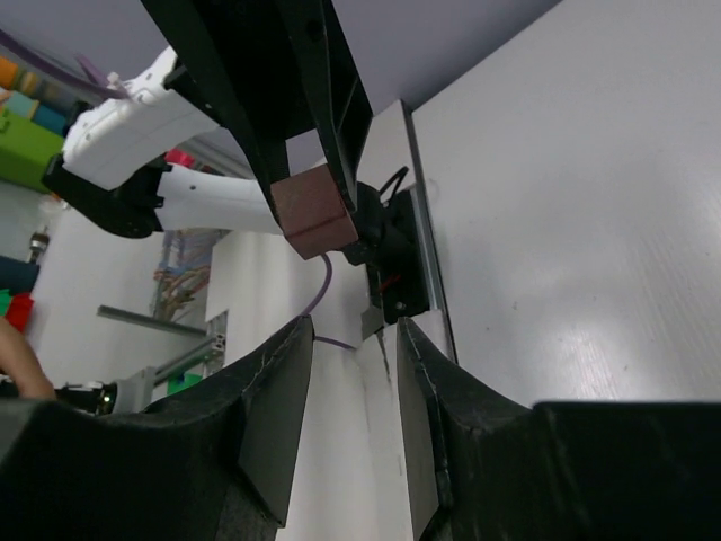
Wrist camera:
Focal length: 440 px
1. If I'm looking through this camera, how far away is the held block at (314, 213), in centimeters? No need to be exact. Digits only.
20
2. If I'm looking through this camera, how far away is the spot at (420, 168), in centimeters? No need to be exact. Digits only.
68
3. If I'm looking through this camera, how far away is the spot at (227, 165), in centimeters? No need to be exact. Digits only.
82
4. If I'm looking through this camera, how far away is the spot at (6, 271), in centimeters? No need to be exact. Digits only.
214
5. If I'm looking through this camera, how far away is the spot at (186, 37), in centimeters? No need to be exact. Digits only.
20
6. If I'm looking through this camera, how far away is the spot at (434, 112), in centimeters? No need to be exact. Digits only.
70
